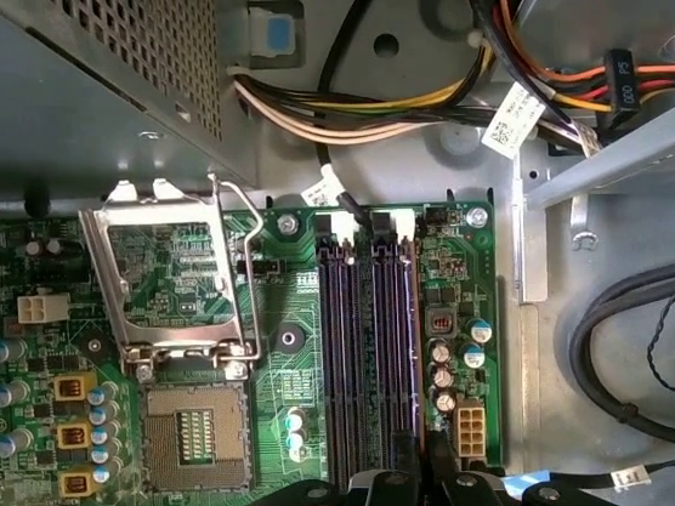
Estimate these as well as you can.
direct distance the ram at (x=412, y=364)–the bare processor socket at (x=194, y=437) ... 89mm
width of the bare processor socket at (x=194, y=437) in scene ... 39mm
